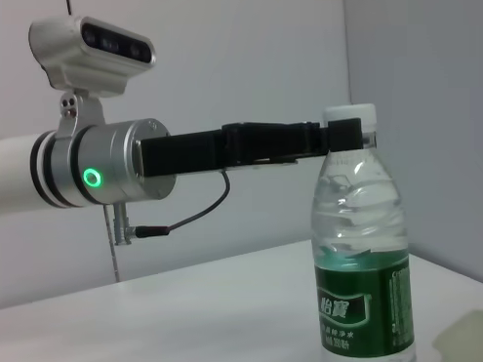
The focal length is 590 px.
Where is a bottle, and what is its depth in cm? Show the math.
Pixel: (359, 242)
Endpoints: (314, 255), (407, 248)
Span in pixels = sqrt((407 - 314)^2 + (255 - 248)^2) = 93 px
Real span ≈ 5.7 cm
Depth = focal length * real span / span in pixels = 590 * 5.7 / 93 = 36.2 cm
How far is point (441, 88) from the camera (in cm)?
66.1
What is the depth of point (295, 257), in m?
0.784
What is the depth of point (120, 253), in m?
0.779
